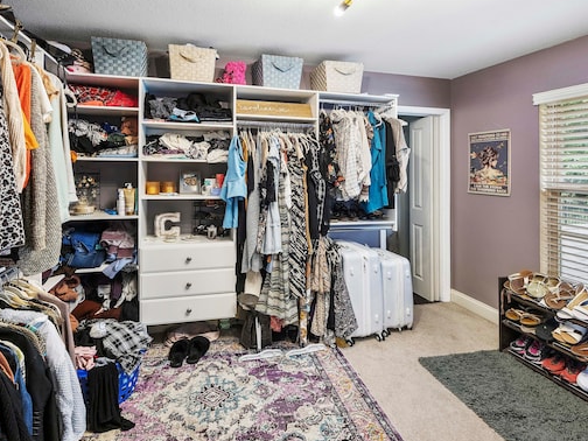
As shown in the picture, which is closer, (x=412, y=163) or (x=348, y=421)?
(x=348, y=421)

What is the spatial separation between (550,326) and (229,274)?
87.4 inches

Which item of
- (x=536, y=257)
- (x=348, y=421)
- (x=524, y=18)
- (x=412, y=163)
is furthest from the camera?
(x=412, y=163)

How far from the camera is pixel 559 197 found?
3.01 m

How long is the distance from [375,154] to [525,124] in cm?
122

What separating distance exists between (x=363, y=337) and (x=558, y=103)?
7.55ft

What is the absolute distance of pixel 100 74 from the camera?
2.66 metres

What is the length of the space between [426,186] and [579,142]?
1.43 m

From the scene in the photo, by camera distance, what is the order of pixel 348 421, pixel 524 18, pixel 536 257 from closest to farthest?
pixel 348 421
pixel 524 18
pixel 536 257

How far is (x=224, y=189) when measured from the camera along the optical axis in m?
2.82

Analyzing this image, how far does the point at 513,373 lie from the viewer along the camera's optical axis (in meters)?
2.62

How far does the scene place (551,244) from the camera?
3075mm

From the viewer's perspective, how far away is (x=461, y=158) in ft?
12.8

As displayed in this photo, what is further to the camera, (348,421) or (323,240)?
(323,240)

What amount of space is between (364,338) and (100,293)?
211 centimetres

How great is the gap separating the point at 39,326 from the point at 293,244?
1.77m

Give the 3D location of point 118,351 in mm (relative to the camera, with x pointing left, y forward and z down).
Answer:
(1105, 2315, 825)

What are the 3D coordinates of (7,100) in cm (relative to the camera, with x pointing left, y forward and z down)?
(93, 119, -39)

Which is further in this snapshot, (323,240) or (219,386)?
(323,240)

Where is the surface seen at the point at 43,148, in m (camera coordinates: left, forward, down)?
(0.91, 1.34, -0.26)

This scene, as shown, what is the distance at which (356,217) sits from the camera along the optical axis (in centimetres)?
346

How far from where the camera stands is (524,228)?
328 cm

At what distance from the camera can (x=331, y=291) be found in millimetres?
3049
